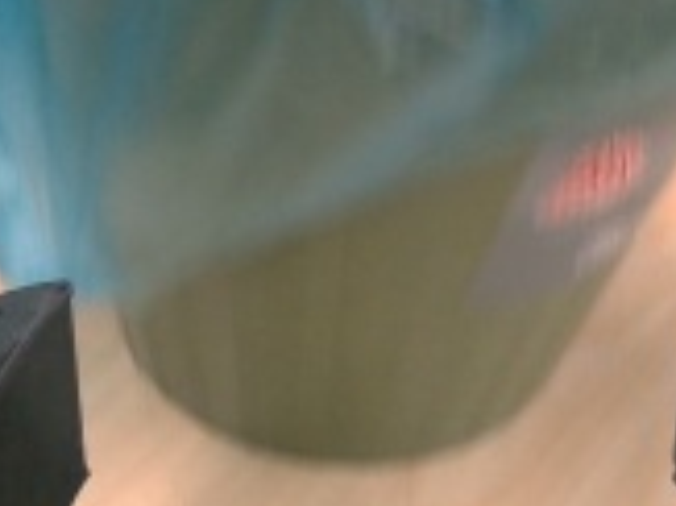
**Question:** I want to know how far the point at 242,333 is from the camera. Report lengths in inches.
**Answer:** 9.2 inches.

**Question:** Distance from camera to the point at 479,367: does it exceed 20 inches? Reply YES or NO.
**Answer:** NO.

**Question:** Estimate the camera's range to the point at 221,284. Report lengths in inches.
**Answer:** 8.7 inches.

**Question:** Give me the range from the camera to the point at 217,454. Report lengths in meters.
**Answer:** 0.274 meters.

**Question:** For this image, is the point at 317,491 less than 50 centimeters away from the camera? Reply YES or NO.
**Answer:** YES.

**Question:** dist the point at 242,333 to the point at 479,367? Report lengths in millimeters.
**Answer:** 65 millimeters.

